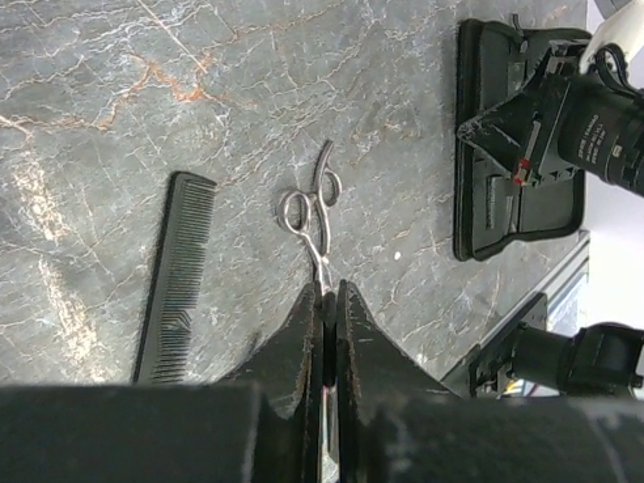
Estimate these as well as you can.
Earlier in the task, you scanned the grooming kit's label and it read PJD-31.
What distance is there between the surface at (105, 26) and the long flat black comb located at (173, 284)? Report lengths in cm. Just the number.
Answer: 12.3
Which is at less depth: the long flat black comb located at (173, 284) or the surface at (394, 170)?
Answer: long flat black comb located at (173, 284)
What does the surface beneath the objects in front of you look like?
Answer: It is a grey, stone-look surface with pale and rusty-brown veins.
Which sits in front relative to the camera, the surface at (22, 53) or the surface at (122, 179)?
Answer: surface at (22, 53)
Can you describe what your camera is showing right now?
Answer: I see a black comb and a pair of metal scissors on a grey marbled surface, with dark gripper fingers at the bottom, a black tray at the upper right and parts of other robot equipment along the right side.
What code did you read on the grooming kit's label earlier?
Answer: The label on the grooming kit read PJD-31.
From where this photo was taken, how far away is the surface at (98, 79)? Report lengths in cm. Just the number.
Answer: 22.1
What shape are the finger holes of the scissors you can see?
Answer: The finger holes of the scissors are round rings.
